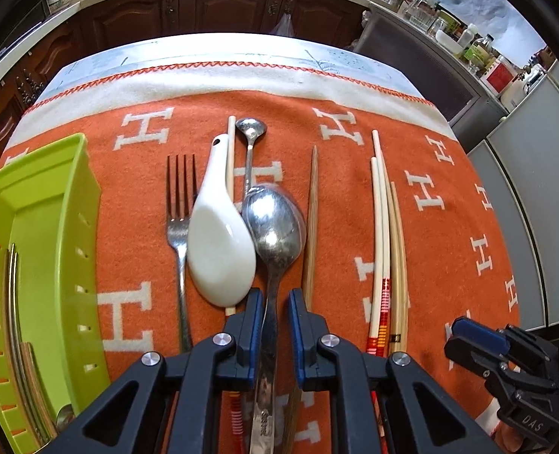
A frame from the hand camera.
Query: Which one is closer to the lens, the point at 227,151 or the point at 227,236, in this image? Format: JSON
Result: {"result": "point at 227,236"}
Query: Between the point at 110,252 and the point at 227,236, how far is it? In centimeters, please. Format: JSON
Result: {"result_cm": 7.9}
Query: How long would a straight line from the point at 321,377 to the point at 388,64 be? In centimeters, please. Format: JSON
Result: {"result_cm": 98.9}
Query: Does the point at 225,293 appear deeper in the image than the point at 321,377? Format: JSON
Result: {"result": true}
